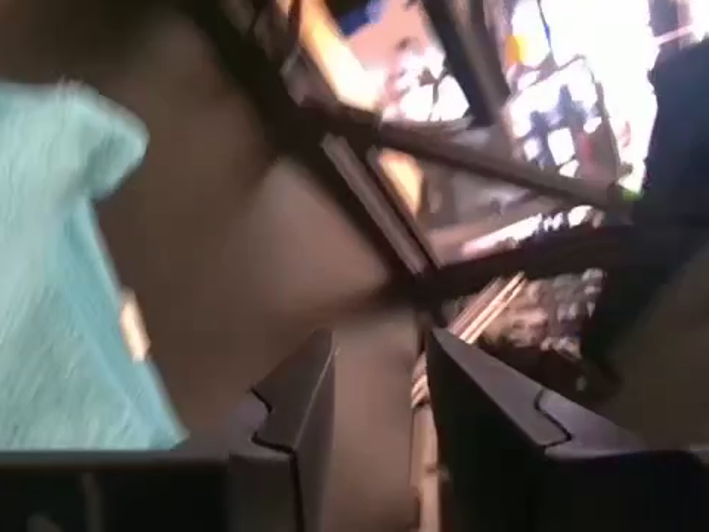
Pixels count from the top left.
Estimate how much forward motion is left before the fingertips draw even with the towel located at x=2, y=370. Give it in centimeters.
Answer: 2.9 centimeters
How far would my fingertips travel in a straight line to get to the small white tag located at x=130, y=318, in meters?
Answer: 0.133 meters
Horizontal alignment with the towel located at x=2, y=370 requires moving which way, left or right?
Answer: Left
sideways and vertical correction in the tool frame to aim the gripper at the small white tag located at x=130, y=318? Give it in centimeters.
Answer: 9.8 centimeters to the left, 3.2 centimeters down
